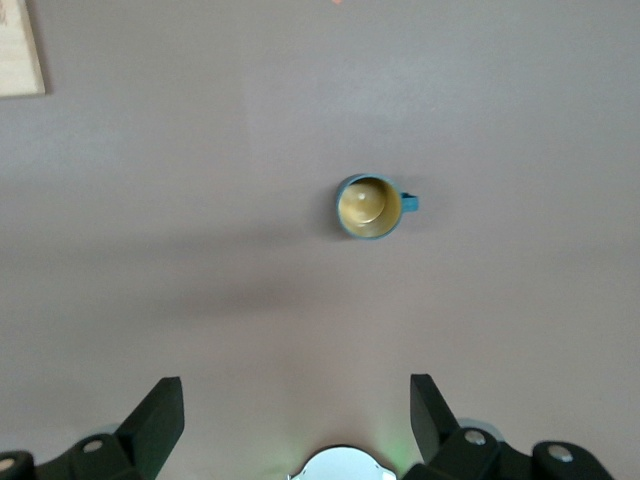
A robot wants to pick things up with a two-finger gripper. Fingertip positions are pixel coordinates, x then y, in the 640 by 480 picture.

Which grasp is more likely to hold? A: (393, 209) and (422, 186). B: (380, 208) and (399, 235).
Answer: B

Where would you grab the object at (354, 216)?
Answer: [[384, 234], [421, 194]]

